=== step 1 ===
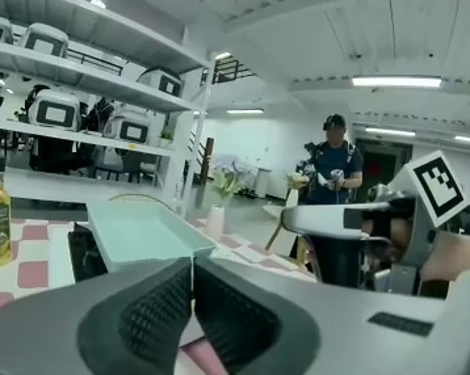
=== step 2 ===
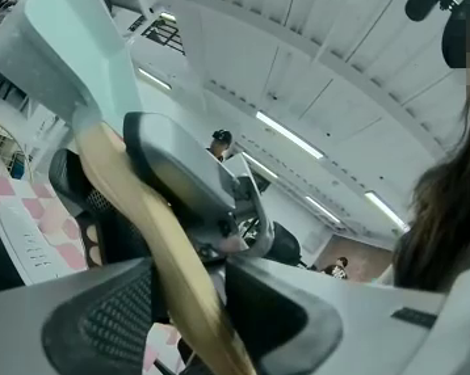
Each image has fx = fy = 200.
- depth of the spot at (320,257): 5.71 m
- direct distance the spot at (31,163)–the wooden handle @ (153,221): 1.60 m
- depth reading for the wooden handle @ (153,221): 0.07 m
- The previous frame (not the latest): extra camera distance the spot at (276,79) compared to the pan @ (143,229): 2.97 m
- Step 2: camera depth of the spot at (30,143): 0.89 m
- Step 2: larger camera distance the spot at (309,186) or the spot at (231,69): the spot at (309,186)
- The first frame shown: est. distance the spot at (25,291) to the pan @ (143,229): 0.24 m
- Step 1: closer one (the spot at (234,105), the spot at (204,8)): the spot at (204,8)
